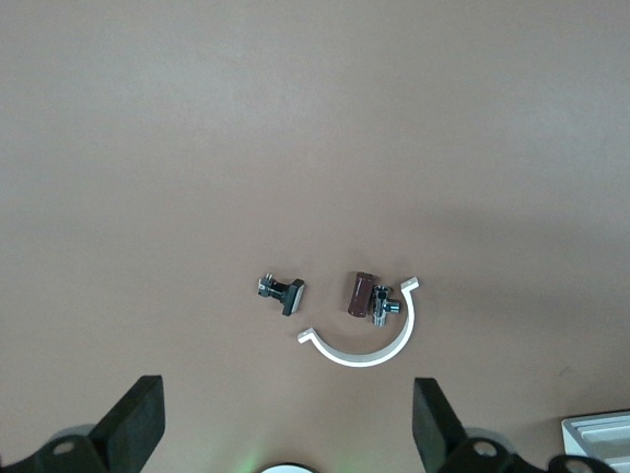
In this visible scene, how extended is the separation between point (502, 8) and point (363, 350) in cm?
50.9

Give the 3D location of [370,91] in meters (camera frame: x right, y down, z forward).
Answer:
(0.075, -0.196, 0.574)

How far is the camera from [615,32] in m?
0.53

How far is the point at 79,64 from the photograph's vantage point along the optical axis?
60.0 cm

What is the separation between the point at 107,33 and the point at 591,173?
692 millimetres

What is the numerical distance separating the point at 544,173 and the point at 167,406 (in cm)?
68.6

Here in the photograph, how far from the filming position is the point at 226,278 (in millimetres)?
650

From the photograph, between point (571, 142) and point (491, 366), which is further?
point (491, 366)

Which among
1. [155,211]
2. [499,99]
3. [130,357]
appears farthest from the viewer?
[130,357]

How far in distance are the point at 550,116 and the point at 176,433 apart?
0.76 meters

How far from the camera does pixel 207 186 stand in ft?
2.04

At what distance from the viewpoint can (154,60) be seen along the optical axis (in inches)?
23.23

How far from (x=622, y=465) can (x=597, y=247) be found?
0.958 ft

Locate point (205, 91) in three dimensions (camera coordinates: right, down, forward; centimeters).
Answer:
(-15.4, -20.3, 59.3)

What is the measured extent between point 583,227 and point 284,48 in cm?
48.0

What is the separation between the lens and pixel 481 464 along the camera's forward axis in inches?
3.89

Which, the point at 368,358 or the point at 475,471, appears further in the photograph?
the point at 368,358

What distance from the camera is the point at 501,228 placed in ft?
1.96

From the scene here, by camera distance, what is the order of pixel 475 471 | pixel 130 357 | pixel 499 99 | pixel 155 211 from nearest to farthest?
pixel 475 471 < pixel 499 99 < pixel 155 211 < pixel 130 357

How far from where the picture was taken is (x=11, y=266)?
2.221 feet

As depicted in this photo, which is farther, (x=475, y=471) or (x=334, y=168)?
(x=334, y=168)

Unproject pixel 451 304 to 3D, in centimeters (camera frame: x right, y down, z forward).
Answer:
(20.2, 10.2, 62.8)

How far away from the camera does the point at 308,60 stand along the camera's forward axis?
0.57m
